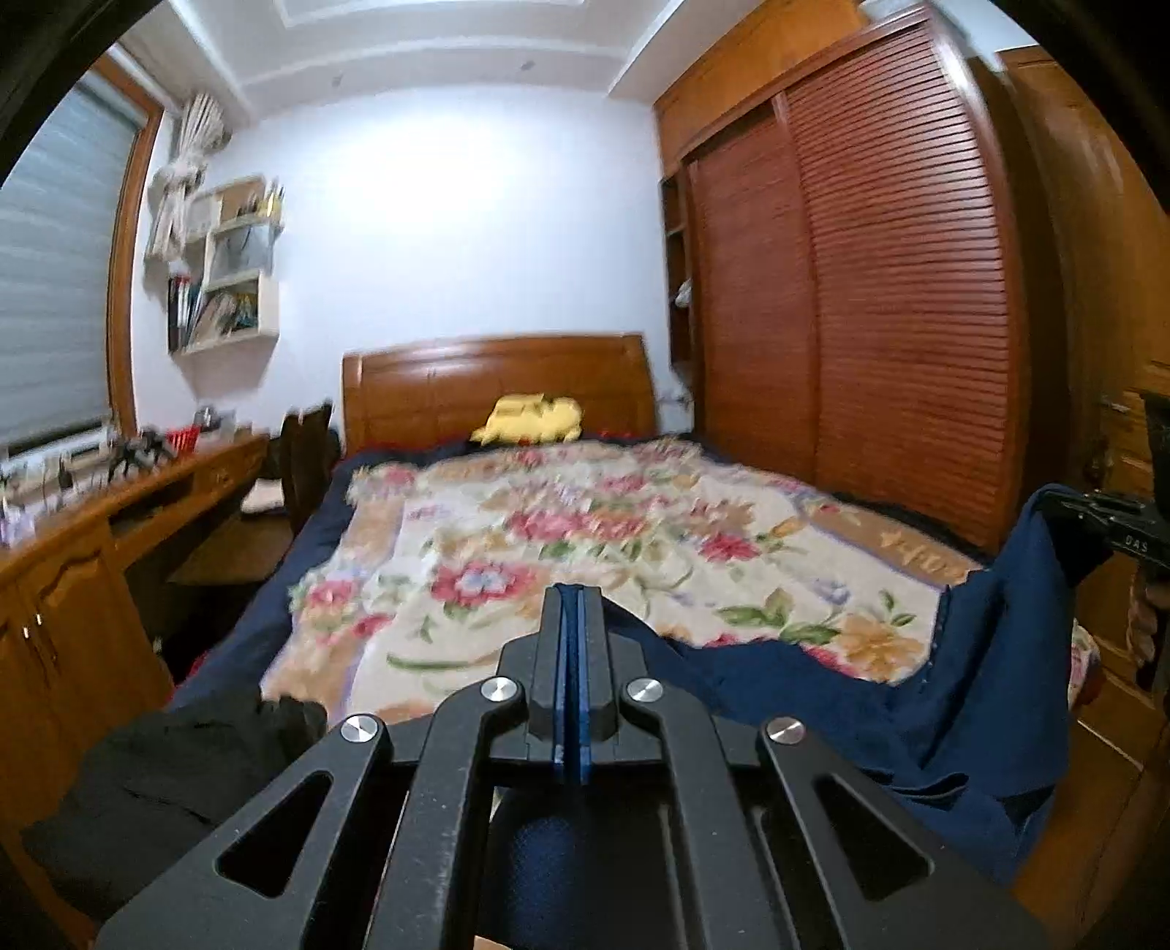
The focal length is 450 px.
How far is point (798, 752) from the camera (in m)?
0.06
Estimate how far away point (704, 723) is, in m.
0.07
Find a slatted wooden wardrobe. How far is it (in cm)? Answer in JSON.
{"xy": [863, 335], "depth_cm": 96.1}
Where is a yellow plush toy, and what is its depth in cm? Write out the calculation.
Position in the image: (518, 417)
Endpoints: (487, 420), (581, 416)
Size in the image = √((581 - 487)² + (420 - 416)²) = 94 px
Actual size ≈ 37.5 cm
Depth = focal length · actual size / size in the image = 450 · 37.5 / 94 = 179.5 cm
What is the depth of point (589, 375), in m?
1.99
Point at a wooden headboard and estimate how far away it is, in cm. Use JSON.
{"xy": [420, 394], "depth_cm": 181.1}
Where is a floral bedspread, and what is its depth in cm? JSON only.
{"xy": [448, 555], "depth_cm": 91.4}
